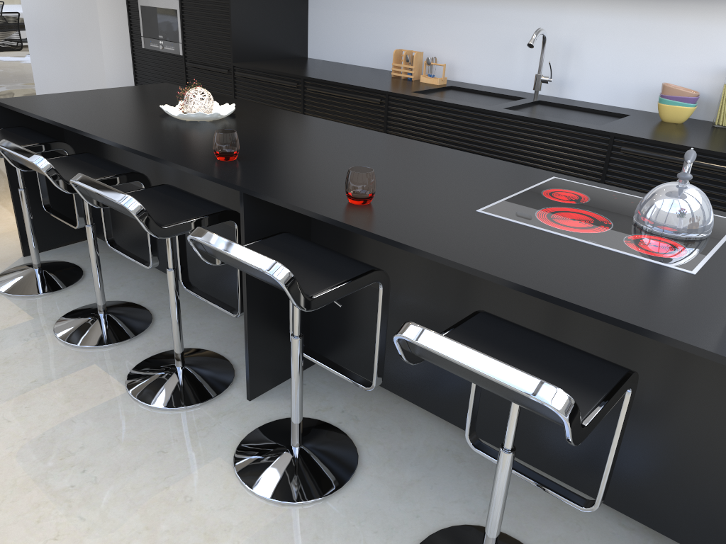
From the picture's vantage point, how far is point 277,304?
2364 millimetres

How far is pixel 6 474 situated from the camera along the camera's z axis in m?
2.01

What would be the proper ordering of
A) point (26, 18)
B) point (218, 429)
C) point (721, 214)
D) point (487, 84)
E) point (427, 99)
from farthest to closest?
point (26, 18)
point (487, 84)
point (427, 99)
point (218, 429)
point (721, 214)

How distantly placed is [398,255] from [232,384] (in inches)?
35.3

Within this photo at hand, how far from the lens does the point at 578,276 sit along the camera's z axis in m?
1.54

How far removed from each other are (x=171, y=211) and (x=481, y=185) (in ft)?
3.53

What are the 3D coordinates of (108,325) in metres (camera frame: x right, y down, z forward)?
(-1.13, 0.24, 2.78)

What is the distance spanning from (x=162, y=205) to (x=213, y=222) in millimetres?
201

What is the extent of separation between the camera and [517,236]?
1768 millimetres

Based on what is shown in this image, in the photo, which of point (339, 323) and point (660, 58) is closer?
point (339, 323)

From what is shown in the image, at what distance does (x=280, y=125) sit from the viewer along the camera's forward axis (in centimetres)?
292

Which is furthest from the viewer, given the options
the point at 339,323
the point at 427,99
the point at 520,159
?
the point at 427,99

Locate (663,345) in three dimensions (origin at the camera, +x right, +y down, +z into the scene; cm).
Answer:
(78, 19, 164)

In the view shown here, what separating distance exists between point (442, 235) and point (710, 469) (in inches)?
36.9

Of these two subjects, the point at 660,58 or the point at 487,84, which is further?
the point at 487,84

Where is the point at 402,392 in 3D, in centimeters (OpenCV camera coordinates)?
(15, 45, 232)

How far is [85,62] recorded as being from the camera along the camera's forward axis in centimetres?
571

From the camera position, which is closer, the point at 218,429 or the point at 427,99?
the point at 218,429

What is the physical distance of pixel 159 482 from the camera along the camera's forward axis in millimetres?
2011

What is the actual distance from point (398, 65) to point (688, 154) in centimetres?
301

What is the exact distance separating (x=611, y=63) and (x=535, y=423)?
273 centimetres

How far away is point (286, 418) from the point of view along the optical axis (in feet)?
7.59

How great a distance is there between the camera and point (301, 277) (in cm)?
173
